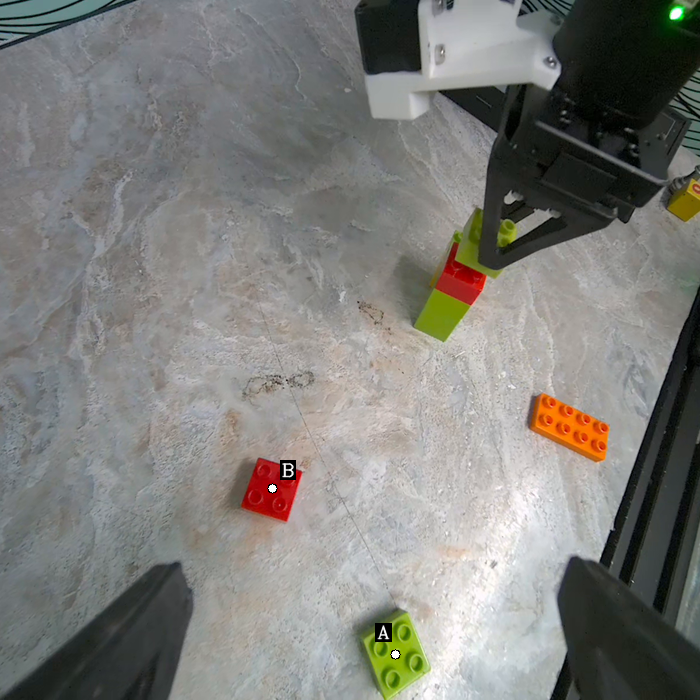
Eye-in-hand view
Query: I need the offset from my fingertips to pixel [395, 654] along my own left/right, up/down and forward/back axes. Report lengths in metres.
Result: right 0.014; down 0.176; forward 0.077
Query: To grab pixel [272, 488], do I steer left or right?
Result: left
